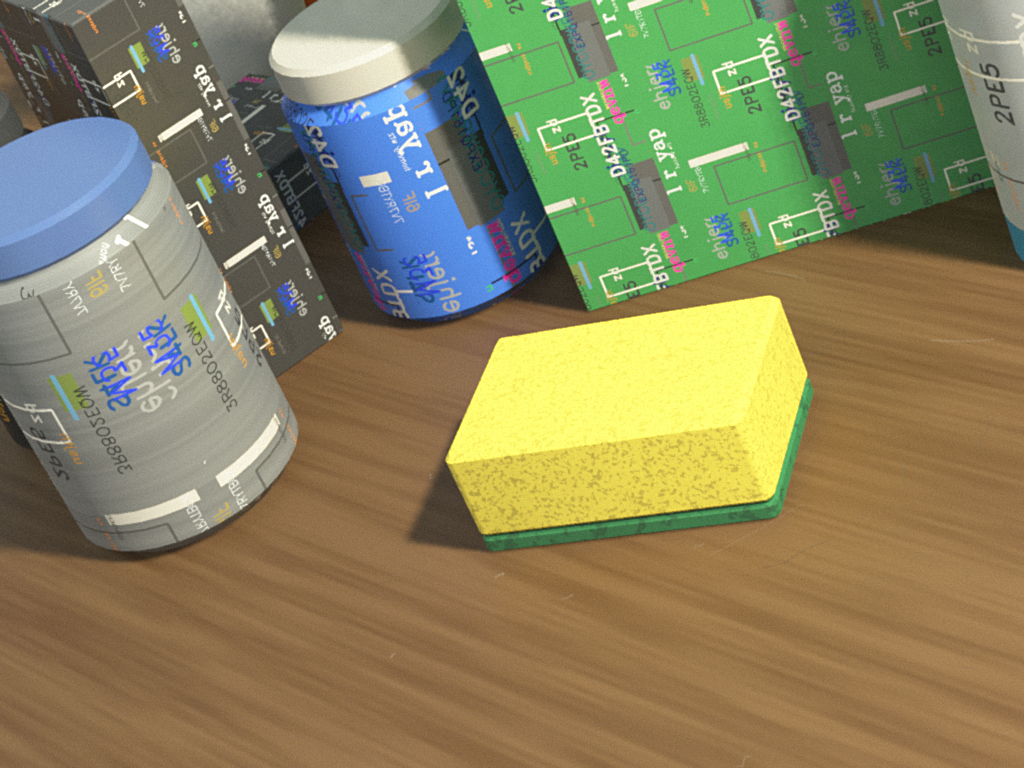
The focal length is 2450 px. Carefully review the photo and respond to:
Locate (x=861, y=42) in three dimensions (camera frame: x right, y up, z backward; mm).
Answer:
(113, 111, -796)

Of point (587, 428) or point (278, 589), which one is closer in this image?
point (587, 428)

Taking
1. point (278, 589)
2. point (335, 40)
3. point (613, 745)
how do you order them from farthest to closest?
point (335, 40)
point (278, 589)
point (613, 745)

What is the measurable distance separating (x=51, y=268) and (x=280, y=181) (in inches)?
8.68

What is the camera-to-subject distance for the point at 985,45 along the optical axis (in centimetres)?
72.7

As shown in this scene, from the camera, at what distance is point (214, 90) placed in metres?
0.853

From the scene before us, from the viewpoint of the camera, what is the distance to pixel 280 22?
1.072m

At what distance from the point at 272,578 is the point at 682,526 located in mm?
144

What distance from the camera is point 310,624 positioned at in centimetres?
76.6

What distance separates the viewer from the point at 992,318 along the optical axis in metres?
0.764

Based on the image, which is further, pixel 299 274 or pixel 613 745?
pixel 299 274

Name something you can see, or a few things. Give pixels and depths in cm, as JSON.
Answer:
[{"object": "jar", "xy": [128, 344], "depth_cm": 78.4}]

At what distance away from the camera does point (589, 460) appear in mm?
726

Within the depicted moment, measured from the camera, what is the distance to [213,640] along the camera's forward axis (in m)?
0.778

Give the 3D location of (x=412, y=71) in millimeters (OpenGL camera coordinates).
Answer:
(-34, 106, -834)

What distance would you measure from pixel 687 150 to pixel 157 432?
19.9 cm

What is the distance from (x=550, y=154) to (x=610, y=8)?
5.7 cm

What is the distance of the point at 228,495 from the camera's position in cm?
82.0
